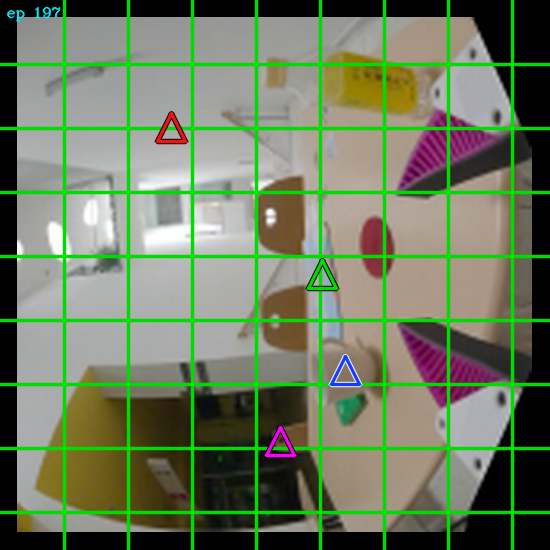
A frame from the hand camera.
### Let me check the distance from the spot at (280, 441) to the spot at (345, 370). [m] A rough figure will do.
2.0 m

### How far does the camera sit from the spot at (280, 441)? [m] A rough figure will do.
2.0 m

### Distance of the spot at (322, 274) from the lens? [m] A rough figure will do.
0.6 m

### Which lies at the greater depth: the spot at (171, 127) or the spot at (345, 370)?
The spot at (171, 127)

